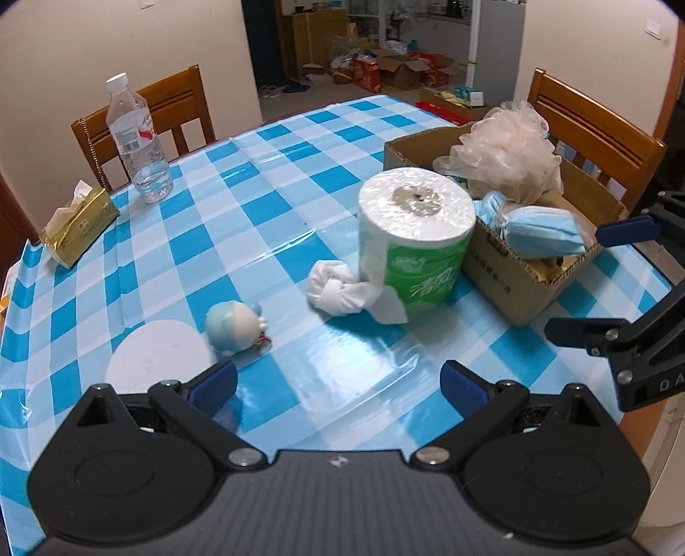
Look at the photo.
[INFO] distance from camera to the surface at <385, 280>: 10.3 in
[INFO] estimated depth of the surface at <309, 322>: 11.6 in
[INFO] the surface at <340, 124> camera distance: 22.0 in
[INFO] the surface at <486, 32> observed depth: 56.2 in
[INFO] camera range to the surface at <568, 278>: 9.7 in
[INFO] depth reading for the surface at <410, 206>: 9.5 in
